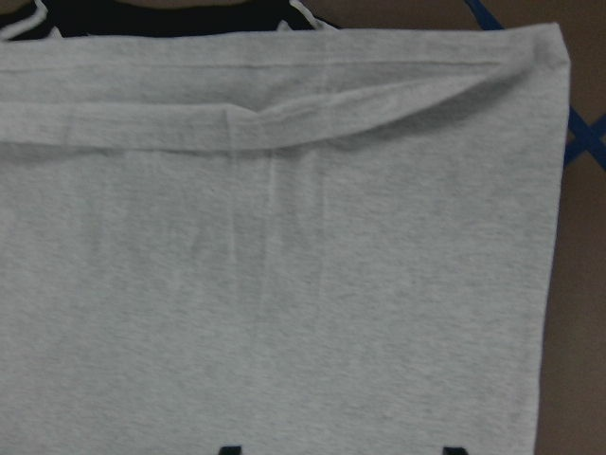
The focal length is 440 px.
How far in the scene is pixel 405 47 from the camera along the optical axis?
0.960 feet

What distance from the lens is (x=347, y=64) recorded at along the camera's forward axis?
0.302m

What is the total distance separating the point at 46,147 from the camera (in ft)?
1.082

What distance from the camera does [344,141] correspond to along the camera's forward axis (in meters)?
0.298

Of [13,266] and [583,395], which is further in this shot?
[13,266]

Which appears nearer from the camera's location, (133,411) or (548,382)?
(548,382)

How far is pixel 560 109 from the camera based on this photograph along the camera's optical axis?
0.897 ft

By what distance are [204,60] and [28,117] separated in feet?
0.472

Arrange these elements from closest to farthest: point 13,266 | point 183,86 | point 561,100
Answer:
point 561,100 < point 183,86 < point 13,266

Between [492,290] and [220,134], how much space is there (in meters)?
0.213

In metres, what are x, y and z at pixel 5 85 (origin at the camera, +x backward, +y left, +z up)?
(-0.334, 0.229, 0.108)

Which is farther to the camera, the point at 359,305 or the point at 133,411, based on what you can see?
the point at 133,411

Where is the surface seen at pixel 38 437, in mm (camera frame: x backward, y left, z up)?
(-339, 207, -165)

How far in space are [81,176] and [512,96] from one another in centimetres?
30.5

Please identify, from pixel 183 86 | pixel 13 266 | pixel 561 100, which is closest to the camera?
pixel 561 100

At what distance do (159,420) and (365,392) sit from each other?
0.152 metres

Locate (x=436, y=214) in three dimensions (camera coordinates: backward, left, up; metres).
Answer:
(-0.292, -0.088, 0.008)

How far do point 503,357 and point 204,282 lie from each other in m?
0.209

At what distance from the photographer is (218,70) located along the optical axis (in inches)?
12.16

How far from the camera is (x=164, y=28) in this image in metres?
0.316

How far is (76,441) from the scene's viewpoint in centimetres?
33.3

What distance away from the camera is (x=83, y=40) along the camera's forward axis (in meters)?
0.325

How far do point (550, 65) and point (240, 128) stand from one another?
0.204m
